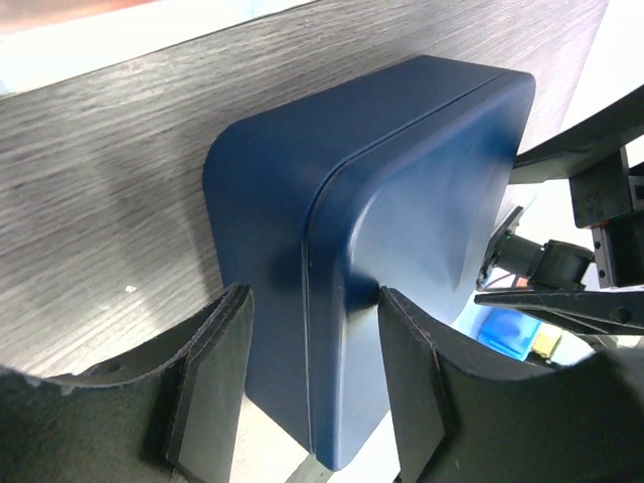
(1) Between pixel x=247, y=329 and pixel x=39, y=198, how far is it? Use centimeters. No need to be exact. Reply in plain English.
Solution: The actual distance between pixel x=39, y=198 and pixel x=247, y=329 is close to 7 cm.
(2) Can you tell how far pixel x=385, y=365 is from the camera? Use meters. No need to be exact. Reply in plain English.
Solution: The distance from the camera to pixel x=385, y=365 is 0.13 m.
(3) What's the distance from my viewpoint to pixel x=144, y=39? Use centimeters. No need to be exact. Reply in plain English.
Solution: Pixel x=144, y=39 has a depth from the camera of 10 cm.
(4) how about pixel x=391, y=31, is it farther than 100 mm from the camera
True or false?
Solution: True.
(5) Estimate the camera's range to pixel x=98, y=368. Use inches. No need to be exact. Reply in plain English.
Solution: The z-distance from the camera to pixel x=98, y=368 is 3 in.
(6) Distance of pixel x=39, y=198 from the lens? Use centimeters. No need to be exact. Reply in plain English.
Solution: Relative to the camera, pixel x=39, y=198 sits at a depth of 11 cm.
